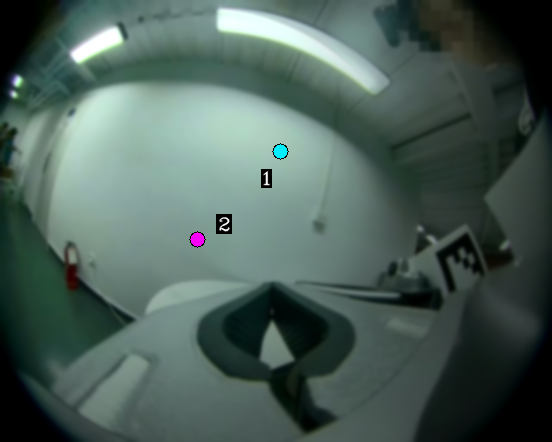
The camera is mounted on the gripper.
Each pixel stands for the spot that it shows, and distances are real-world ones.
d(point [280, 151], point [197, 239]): 85.7 centimeters
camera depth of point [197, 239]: 75.9 centimeters
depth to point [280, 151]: 92.4 centimeters
